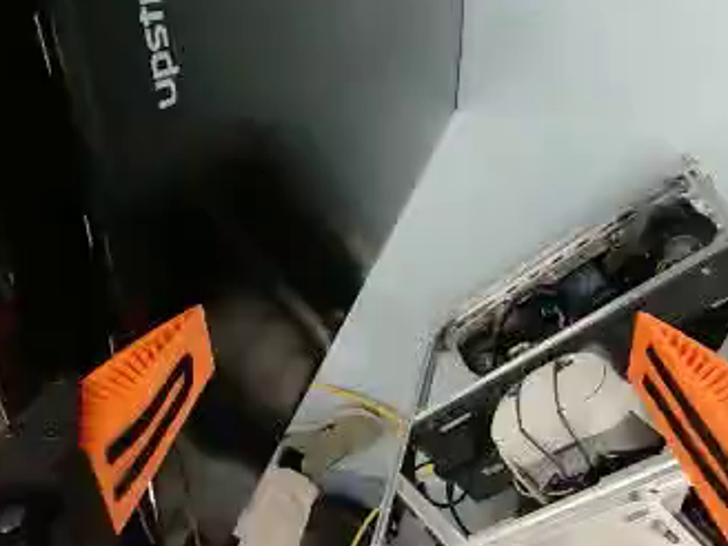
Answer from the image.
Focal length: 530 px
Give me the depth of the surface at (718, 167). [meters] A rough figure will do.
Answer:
0.78 m.
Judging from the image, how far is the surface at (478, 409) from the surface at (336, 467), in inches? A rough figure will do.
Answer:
29 in.
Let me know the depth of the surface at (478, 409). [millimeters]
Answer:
755 mm.
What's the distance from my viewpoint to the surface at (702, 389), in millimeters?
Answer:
134 mm.
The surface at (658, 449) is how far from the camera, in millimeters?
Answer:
563 mm.
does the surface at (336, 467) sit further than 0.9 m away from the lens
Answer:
Yes.
